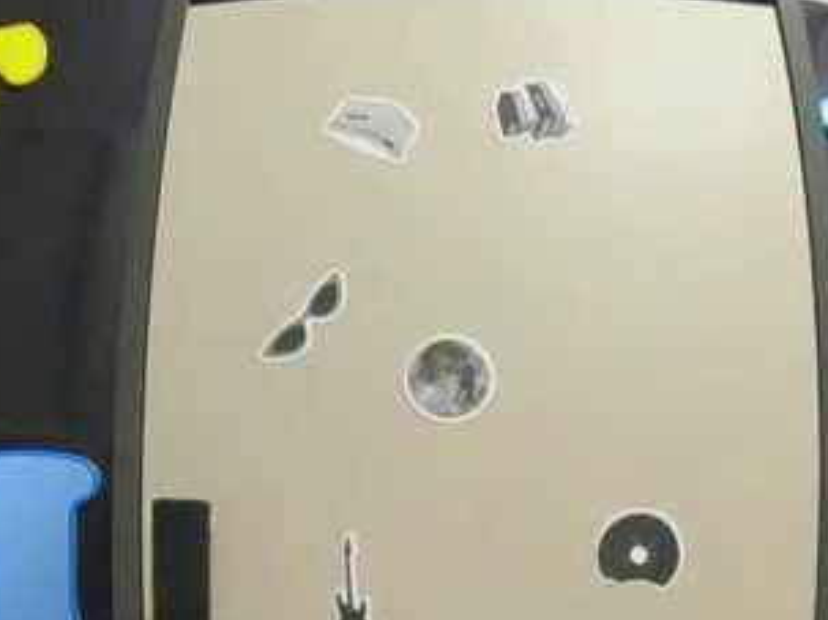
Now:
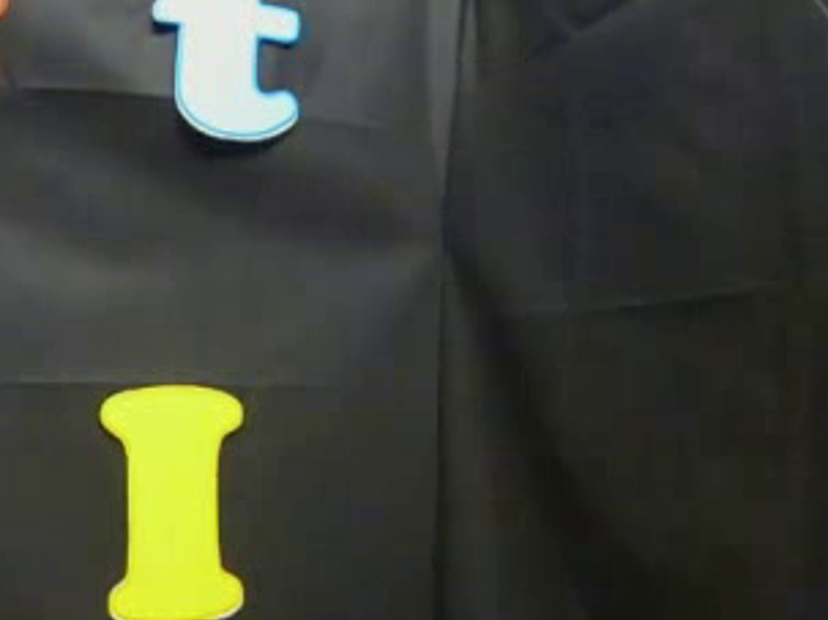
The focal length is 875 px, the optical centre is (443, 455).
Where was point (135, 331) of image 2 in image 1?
hidden
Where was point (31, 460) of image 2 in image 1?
hidden
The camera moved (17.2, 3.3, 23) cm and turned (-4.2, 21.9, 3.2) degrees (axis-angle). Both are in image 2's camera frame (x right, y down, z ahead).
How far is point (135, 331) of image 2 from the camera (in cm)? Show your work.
Same point in image 1: hidden, so can't triangulate
Depth by eye ≈ 94.0 cm
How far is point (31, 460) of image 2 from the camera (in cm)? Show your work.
Same point in image 1: hidden, so can't triangulate
Depth by eye ≈ 88.4 cm
